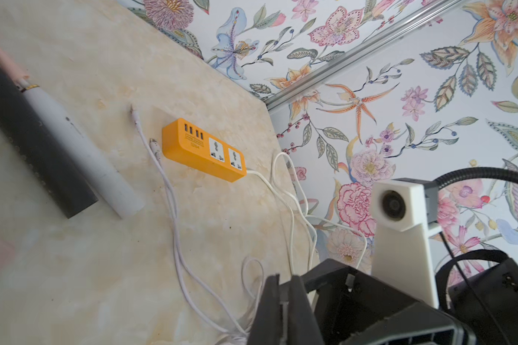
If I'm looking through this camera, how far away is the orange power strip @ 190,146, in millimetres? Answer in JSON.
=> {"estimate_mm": 353}
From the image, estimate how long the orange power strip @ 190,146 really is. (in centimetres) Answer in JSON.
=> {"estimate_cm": 15.5}
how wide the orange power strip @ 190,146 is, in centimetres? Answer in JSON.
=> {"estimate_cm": 5.6}
